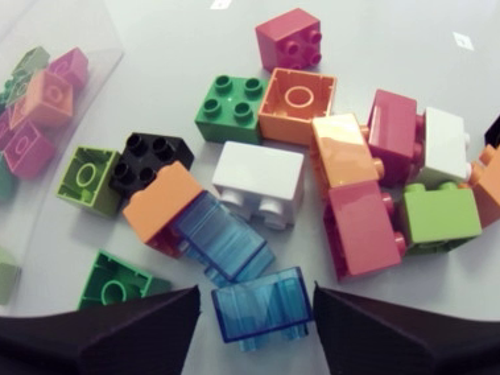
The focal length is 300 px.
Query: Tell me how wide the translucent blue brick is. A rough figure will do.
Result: 0.02 meters.
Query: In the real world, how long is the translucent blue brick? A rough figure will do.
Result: 0.03 meters.
